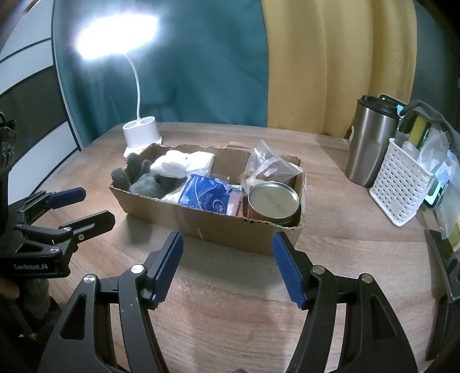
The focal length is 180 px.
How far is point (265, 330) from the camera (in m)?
0.133
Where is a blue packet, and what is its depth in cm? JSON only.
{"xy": [201, 192], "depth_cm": 21.0}
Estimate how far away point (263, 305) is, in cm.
15.5
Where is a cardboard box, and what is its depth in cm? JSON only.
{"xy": [243, 233], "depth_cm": 17.7}
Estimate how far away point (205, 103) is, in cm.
47.8
